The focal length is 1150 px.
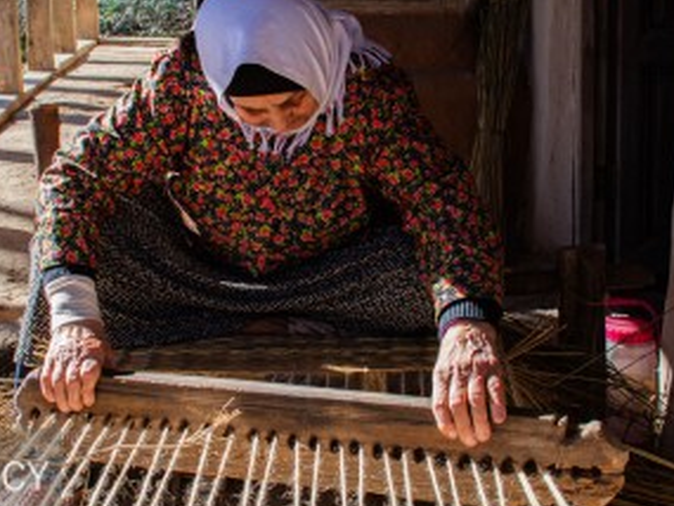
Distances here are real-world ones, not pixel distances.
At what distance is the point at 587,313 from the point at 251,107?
879 millimetres

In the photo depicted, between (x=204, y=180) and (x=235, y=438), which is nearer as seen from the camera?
(x=235, y=438)

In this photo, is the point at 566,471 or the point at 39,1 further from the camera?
the point at 39,1

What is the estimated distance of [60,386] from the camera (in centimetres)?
181

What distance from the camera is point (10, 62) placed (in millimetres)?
7099

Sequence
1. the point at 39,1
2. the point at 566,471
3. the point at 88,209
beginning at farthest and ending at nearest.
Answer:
1. the point at 39,1
2. the point at 88,209
3. the point at 566,471

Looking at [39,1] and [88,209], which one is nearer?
[88,209]

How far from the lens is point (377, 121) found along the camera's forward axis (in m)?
2.27

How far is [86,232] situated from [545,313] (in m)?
1.57

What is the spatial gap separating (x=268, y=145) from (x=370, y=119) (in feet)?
0.68

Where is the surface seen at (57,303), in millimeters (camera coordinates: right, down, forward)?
(-496, 91, 2025)

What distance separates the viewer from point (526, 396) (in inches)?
92.5

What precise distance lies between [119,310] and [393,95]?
73cm

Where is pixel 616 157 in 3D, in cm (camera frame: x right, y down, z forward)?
(82, -28, 341)

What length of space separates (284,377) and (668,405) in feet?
2.87

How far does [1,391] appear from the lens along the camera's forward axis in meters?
2.67

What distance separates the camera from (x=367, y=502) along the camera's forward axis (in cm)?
230

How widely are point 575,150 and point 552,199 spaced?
0.29 meters

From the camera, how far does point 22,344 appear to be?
7.30ft

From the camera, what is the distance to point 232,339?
2350mm

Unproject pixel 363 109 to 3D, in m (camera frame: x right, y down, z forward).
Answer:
(0.05, -0.28, 2.26)

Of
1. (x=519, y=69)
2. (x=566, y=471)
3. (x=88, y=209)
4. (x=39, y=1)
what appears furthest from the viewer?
(x=39, y=1)

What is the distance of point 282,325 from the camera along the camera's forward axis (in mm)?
2445
